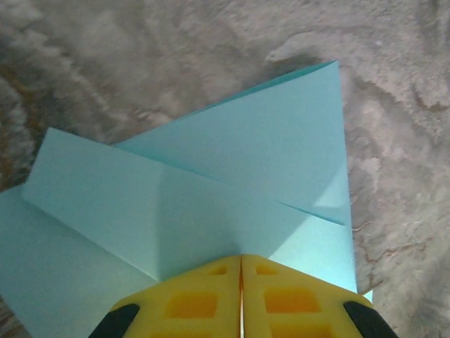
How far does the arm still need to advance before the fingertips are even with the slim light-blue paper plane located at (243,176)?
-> 0.6 cm
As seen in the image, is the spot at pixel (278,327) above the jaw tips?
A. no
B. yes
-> A.
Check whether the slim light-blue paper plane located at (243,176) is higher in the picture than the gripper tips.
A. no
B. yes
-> B.
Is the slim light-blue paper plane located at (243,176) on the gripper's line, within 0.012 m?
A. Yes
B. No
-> B.
